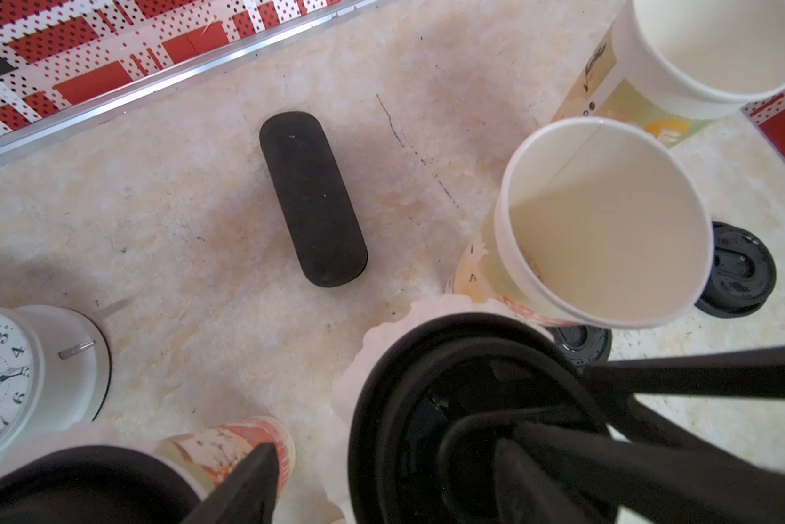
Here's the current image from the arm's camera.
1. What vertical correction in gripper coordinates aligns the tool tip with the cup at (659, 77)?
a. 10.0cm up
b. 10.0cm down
a.
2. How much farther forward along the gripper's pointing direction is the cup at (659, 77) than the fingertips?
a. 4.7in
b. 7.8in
a.
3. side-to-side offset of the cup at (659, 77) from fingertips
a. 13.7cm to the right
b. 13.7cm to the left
a.
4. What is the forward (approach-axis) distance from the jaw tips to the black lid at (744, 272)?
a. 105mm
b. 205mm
b.
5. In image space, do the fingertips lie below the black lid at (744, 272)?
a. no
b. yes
b.
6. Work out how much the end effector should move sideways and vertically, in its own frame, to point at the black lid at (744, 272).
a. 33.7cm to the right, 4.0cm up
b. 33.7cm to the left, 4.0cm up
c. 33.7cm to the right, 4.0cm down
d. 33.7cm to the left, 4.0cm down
c.
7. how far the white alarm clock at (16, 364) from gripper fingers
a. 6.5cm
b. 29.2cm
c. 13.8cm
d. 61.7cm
b.
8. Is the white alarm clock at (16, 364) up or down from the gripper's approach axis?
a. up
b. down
b.
